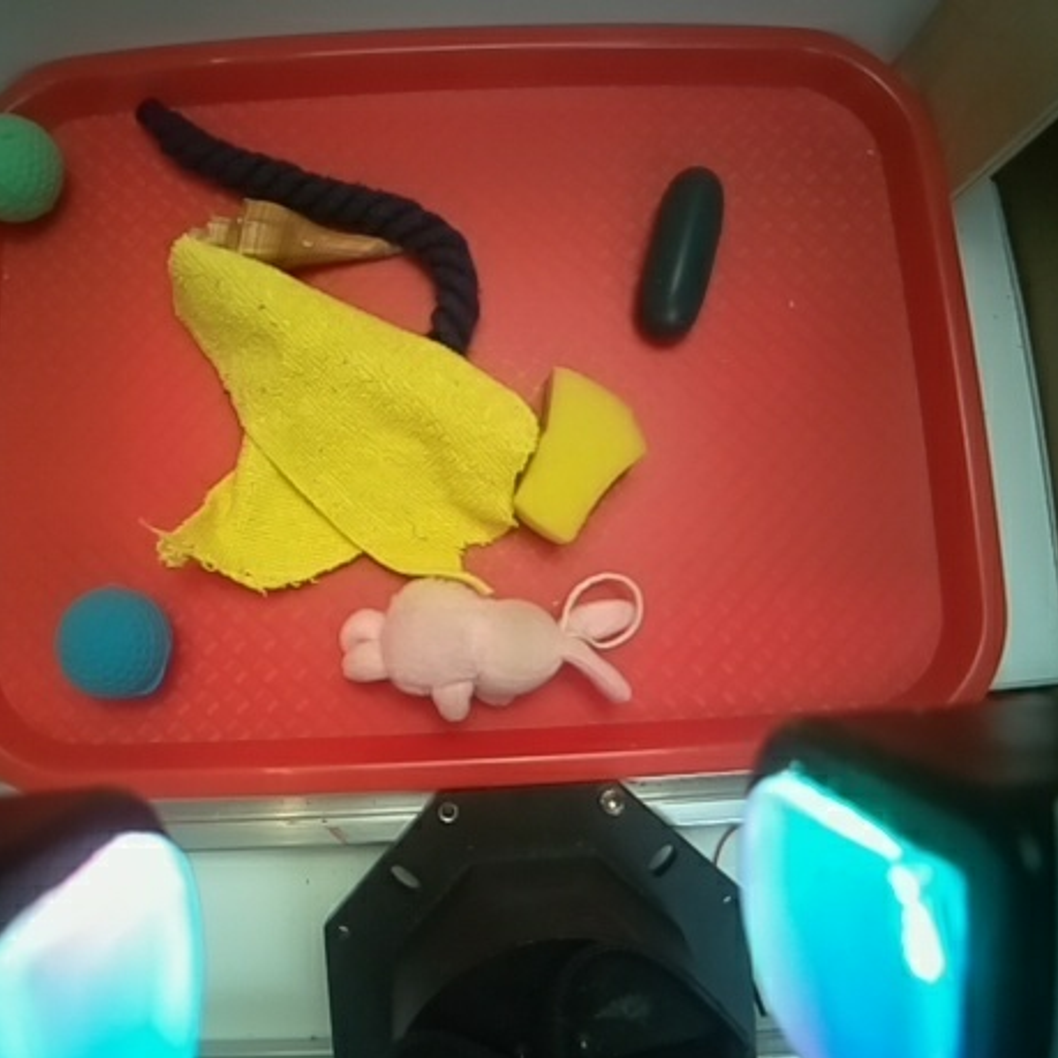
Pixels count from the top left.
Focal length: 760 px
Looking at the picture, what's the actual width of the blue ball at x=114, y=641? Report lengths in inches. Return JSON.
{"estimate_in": 1.5}
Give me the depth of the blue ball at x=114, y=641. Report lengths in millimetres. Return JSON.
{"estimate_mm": 261}
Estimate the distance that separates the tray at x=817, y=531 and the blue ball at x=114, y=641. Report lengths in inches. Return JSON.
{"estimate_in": 10.3}
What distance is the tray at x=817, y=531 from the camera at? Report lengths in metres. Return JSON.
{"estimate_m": 0.292}
